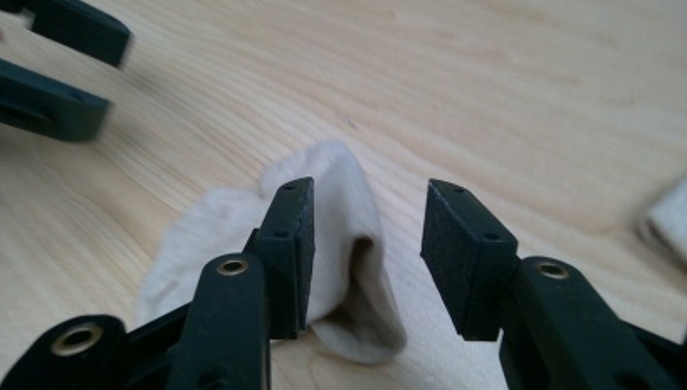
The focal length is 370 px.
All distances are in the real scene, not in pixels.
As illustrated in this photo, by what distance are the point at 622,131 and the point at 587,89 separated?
0.121ft

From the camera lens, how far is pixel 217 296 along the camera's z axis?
6.2cm

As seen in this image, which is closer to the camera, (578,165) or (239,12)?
(578,165)

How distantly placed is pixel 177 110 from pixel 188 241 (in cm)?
9.4

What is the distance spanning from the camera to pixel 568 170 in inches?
7.32

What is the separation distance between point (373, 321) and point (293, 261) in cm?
7.1

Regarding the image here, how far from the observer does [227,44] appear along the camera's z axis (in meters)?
0.254

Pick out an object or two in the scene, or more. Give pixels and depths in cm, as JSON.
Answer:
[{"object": "sock", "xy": [224, 222], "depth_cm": 16.6}]

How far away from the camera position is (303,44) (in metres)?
0.252

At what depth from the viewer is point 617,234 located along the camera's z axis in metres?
0.164

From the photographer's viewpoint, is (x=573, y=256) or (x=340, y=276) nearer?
(x=340, y=276)

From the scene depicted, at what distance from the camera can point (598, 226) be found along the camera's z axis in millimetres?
166

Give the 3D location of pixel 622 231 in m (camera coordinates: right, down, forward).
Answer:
(0.126, 0.016, 0.165)

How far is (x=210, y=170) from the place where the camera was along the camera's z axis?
18.6cm

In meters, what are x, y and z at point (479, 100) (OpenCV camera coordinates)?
(0.081, -0.057, 0.218)

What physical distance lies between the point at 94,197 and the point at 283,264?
0.496 ft

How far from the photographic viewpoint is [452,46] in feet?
0.824

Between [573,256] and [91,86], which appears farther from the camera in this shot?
[91,86]
